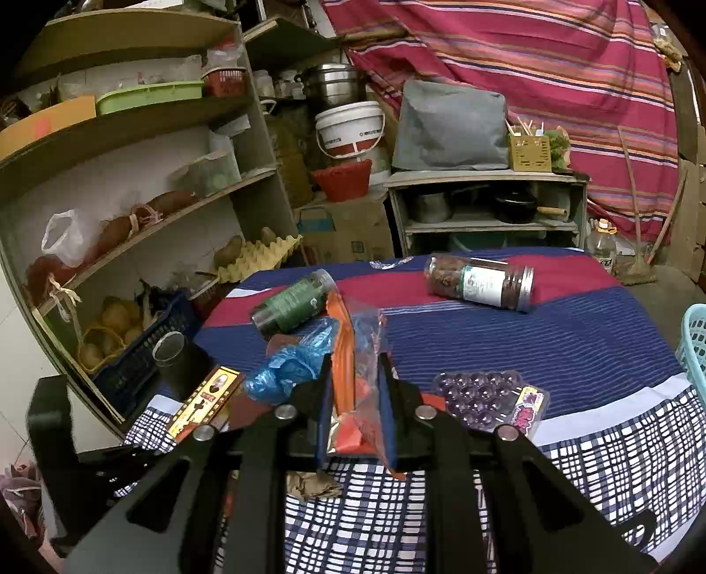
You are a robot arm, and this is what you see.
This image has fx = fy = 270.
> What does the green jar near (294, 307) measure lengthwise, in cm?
About 13 cm.
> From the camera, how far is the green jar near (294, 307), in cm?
About 37 cm.
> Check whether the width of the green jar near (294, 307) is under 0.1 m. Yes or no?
Yes.
